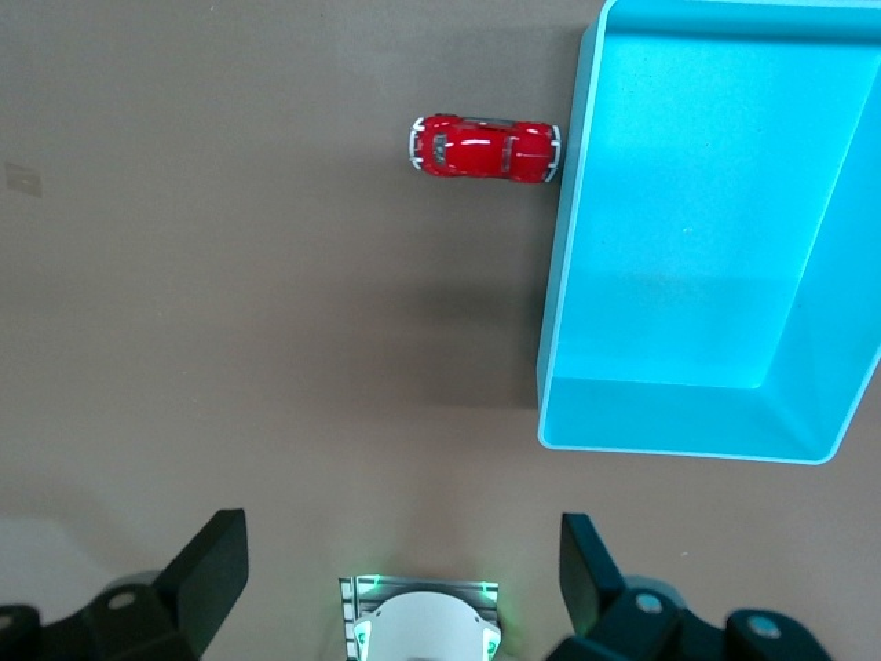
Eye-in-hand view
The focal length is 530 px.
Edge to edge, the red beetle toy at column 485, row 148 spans 0.043 m.
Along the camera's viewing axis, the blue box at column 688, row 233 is 0.450 m out.
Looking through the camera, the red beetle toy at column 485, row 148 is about 0.395 m away.
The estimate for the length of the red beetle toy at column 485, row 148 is 0.117 m.
